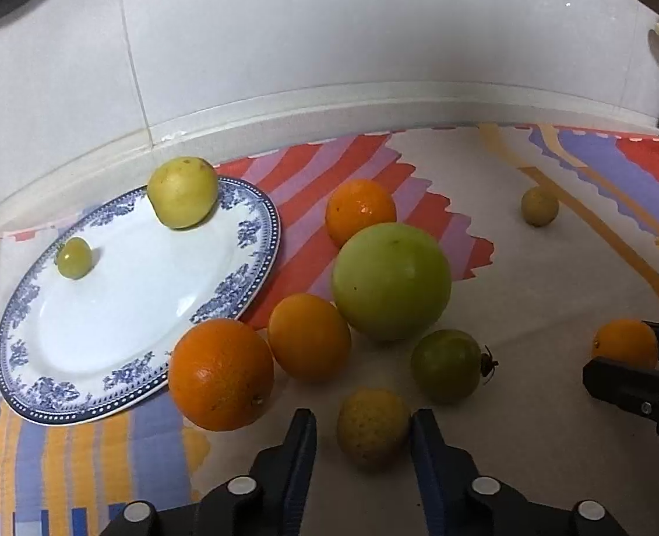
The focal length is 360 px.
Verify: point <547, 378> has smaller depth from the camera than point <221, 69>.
Yes.
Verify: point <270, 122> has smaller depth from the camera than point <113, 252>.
No.
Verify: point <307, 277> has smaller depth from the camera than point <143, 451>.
No.
